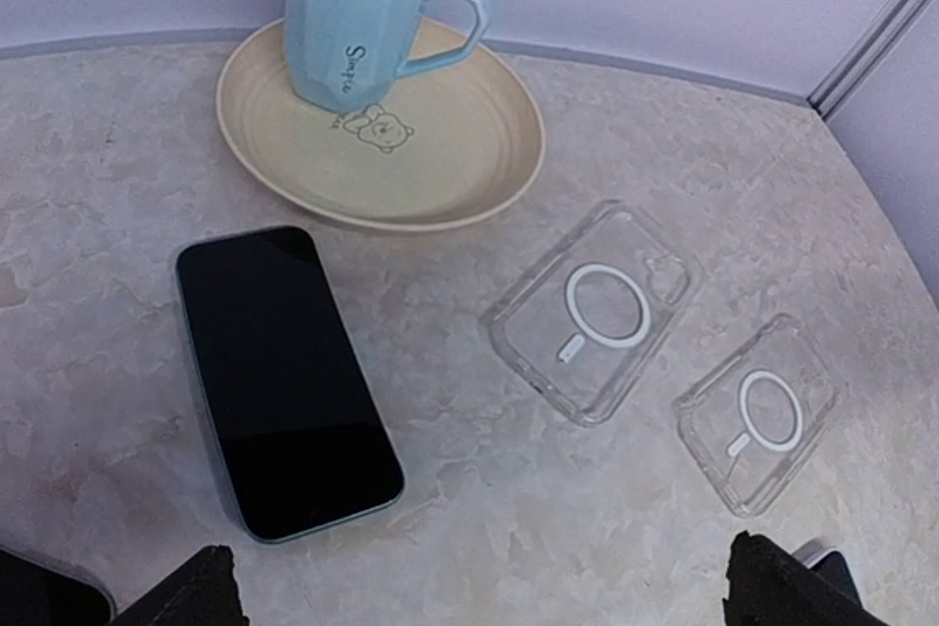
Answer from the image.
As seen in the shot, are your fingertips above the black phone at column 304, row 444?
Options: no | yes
no

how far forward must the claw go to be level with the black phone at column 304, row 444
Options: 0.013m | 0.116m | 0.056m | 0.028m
0.116m

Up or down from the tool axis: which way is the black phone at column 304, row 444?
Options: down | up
down

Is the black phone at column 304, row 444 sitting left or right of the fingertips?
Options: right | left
left

